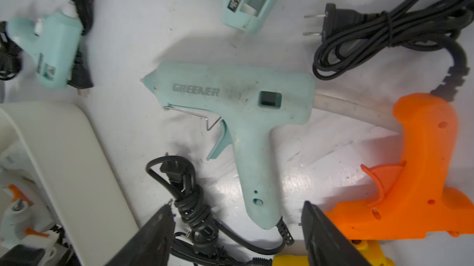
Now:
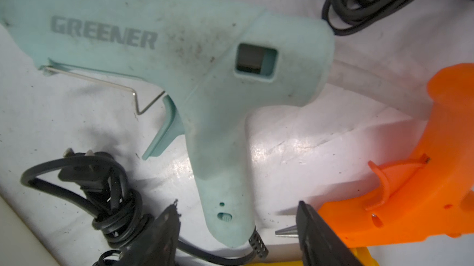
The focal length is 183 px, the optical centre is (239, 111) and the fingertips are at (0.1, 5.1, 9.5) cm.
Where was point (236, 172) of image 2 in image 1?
[264, 168]
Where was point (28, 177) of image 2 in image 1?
[148, 167]
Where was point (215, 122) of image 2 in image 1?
[249, 135]
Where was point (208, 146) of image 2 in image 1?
[245, 150]
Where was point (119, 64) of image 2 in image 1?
[200, 104]
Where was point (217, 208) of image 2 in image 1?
[253, 194]
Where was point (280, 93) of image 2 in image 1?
[285, 117]
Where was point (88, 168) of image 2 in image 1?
[175, 164]
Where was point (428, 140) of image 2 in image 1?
[405, 148]
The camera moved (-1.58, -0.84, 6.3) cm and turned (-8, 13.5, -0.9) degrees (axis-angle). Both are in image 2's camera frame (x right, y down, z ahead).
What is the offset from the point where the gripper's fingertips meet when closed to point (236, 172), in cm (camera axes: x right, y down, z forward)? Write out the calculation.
Match in image 1: (264, 168)
Lens distortion: small
Corrected for the turn = (264, 168) rotated by (8, -13.5, 0.9) degrees = (220, 141)
Parallax in y = 141 − 172 = -31 px
Pixels from centre = 141 − 111 = 30 px
Depth = (focal length × move down − pixels from centre × move ahead) / parallax = (183 × (-0.84) − 30 × 6.3) / (-31) = (-153.72 − 189) / (-31) = -342.72 / (-31) = 11.1 cm
Right of the camera ≈ -0.2 cm
Down from the camera ≈ 3.5 cm
Offset = (right, down, depth) − fingertips = (-0.2, 3.5, 11.1) − (0.1, 5.1, 9.5) = (-0.3, -1.6, 1.6) cm
Would the fingertips close on that exact spot? no
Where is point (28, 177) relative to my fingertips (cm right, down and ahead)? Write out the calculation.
Match in image 1: (148, 167)
Lens distortion: small
Corrected for the turn = (148, 167) rotated by (8, -13.5, 0.9) degrees = (90, 145)
Parallax in x = 90 − 28 = 62 px
Pixels from centre = 90 − 239 = -149 px
Depth = (focal length × move right − pixels from centre × move ahead) / parallax = (183 × (-1.58) − (-149) × 6.3) / 62 = (-289.14 − (-938.7)) / 62 = 649.56 / 62 = 10.5 cm
Right of the camera ≈ -12.2 cm
Down from the camera ≈ 3.6 cm
Offset = (right, down, depth) − fingertips = (-12.2, 3.6, 10.5) − (0.1, 5.1, 9.5) = (-12.3, -1.5, 1.0) cm
Would the fingertips close on that exact spot? no
